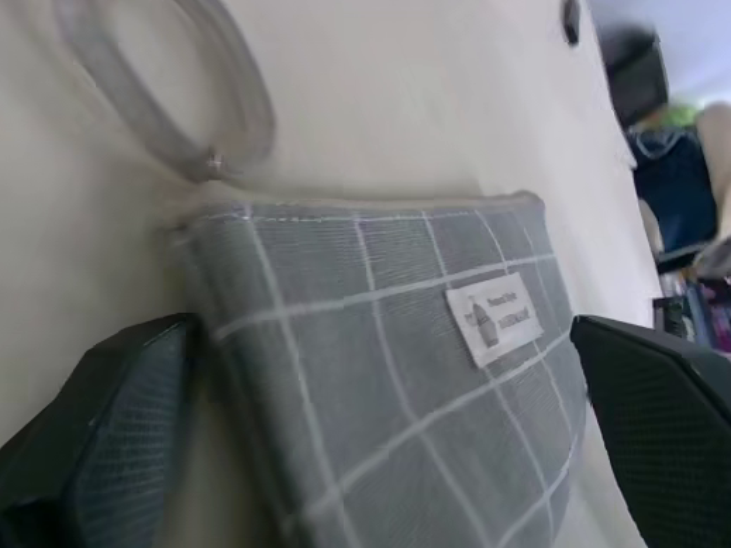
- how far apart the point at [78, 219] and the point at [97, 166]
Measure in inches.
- 0.4 in
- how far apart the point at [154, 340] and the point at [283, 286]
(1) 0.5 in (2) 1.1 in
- 2
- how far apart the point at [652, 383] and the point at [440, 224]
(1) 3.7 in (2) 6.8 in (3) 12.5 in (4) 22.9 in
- 1
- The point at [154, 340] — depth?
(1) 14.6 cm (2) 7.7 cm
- 2
